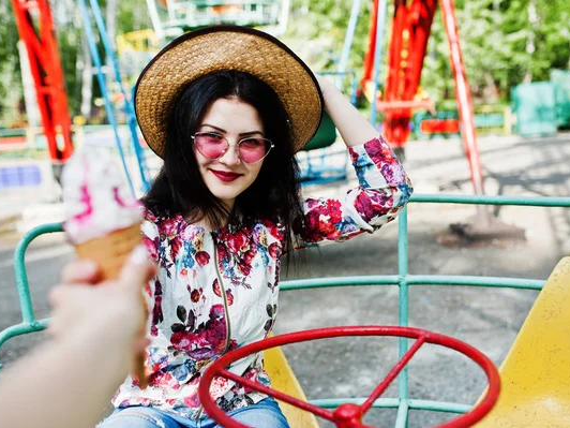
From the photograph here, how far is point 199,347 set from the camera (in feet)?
4.14

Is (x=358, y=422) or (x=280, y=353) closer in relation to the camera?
(x=358, y=422)

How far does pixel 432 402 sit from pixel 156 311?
96 centimetres

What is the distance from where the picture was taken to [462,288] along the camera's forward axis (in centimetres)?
425

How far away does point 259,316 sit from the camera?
4.31 feet

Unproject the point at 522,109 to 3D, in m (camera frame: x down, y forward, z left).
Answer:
(-2.93, 15.89, -6.69)

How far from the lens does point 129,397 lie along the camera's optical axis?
1238 mm

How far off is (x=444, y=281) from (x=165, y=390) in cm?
94

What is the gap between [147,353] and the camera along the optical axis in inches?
49.5

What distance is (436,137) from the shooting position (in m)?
16.7

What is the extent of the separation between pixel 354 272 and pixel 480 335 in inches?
54.2

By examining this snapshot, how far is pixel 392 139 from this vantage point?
6.02 meters

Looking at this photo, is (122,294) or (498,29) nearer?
(122,294)

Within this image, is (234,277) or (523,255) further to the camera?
(523,255)

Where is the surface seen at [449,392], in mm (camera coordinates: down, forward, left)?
(900, 2842, -831)

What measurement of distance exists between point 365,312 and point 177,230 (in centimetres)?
270

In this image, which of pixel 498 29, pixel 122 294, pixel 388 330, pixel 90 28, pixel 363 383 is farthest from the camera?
pixel 498 29

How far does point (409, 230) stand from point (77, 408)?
562 cm

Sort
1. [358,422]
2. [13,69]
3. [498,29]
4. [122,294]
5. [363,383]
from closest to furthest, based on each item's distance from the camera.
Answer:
[122,294] < [358,422] < [363,383] < [498,29] < [13,69]

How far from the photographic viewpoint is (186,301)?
1.25 metres

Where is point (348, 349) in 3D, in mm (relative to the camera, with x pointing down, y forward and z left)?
(813, 3369, -383)

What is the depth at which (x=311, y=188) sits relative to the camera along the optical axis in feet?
25.8

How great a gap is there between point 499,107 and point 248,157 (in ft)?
58.8
